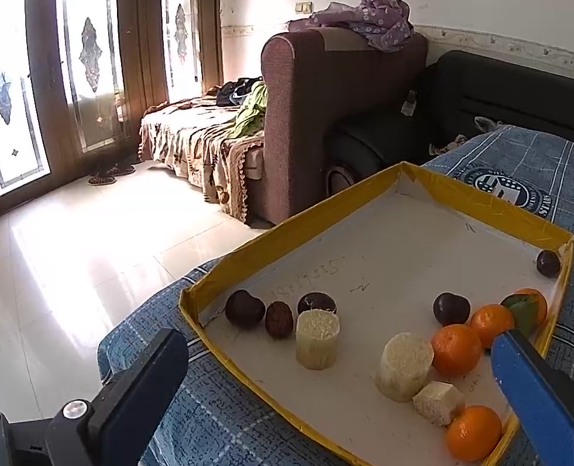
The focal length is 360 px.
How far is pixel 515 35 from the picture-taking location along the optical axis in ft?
4.374

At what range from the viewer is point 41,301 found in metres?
1.430

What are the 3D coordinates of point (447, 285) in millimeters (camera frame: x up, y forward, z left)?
(-48, 297, -143)

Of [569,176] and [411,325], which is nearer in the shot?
[411,325]

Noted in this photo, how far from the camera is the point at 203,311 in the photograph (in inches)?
10.32

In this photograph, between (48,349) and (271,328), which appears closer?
(271,328)

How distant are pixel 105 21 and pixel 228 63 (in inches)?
50.57

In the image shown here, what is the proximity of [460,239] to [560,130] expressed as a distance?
1359 millimetres

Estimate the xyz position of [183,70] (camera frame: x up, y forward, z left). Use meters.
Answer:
(1.450, 2.943, 0.982)

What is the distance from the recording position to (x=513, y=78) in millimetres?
1297

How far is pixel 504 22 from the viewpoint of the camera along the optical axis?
53.05 inches

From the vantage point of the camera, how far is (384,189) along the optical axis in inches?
16.10

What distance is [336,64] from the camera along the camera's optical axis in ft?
4.386

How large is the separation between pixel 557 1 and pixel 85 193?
3.125 metres

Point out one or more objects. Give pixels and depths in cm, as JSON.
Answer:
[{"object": "yellow-rimmed cardboard tray", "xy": [249, 248], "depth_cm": 28.8}]

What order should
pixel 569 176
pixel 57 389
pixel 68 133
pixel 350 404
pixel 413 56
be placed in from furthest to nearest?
1. pixel 68 133
2. pixel 413 56
3. pixel 57 389
4. pixel 569 176
5. pixel 350 404

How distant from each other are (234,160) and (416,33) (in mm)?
1265

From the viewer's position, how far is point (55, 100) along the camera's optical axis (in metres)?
2.256
